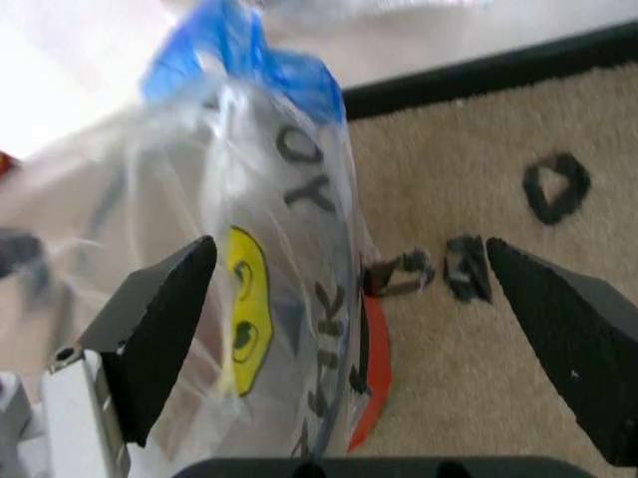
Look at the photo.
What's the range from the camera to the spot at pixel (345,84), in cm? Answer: 44.8 cm.
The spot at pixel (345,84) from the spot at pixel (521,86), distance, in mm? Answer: 229 mm.
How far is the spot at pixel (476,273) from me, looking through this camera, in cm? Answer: 39.1 cm.
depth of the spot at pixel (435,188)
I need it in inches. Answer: 17.2 in.
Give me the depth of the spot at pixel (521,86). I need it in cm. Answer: 41.5 cm.
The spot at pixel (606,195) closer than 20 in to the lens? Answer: Yes.
